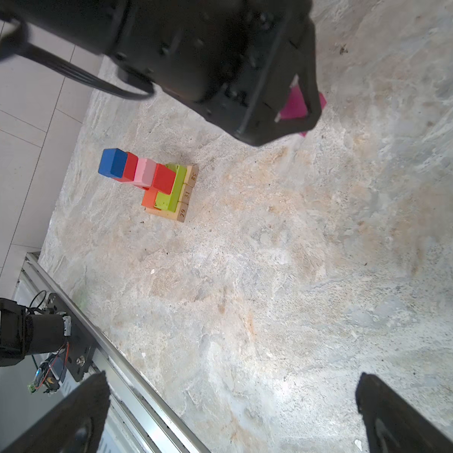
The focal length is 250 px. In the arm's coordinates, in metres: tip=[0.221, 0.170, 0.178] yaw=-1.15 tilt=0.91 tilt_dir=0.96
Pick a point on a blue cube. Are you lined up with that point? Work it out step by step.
Blue cube: pixel (114, 157)
Spot straight below the gripper: (331, 349)
Offset right in the picture ≈ -0.197 m
Offset up in the picture ≈ 0.197 m
Picture right, in the arm's axes = (cos(yaw), sin(yaw)) = (cos(-1.15), sin(-1.15)) = (0.408, -0.913)
Picture up, in the arm's axes = (-sin(yaw), cos(yaw)) = (0.913, 0.408)
Move = offset right × picture right + offset up × picture up = -0.197 × (0.408, -0.913) + 0.197 × (0.913, 0.408) = (0.099, 0.260) m
Goal = tip + move = (0.221, 0.170) + (0.099, 0.260) = (0.320, 0.430) m
Length of the move = √(0.099² + 0.260²) = 0.278 m
Lined up (within 0.02 m)? 0.278 ≥ 0.02, so no
